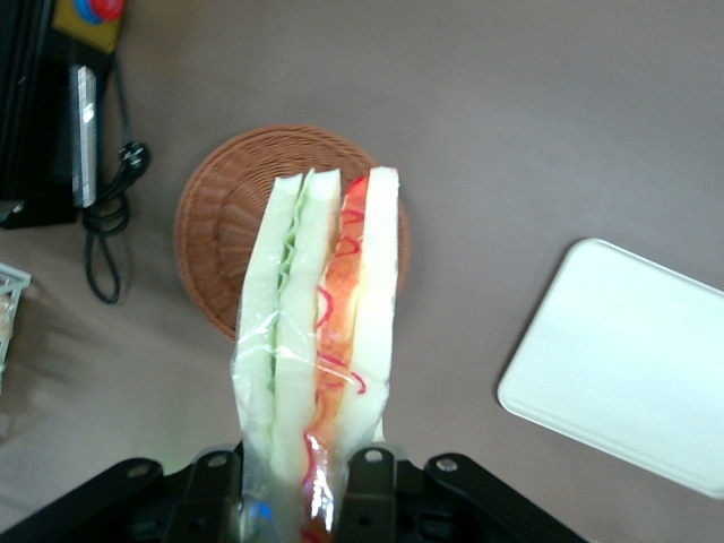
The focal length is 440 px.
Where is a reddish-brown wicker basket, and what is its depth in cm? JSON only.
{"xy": [221, 231], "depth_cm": 58.9}
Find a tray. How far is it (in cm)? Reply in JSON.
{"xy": [623, 362], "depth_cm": 59.8}
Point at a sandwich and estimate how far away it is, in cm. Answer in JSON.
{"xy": [322, 328], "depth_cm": 13.3}
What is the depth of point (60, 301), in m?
0.641
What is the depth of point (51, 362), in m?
0.663
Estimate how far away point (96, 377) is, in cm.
66.3
